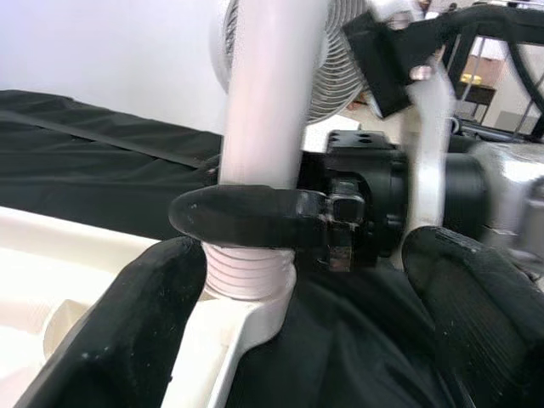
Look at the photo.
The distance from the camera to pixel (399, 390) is 7.9 inches.
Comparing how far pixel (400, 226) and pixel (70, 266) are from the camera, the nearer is pixel (400, 226).
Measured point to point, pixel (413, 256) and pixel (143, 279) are 2.8 inches apart.
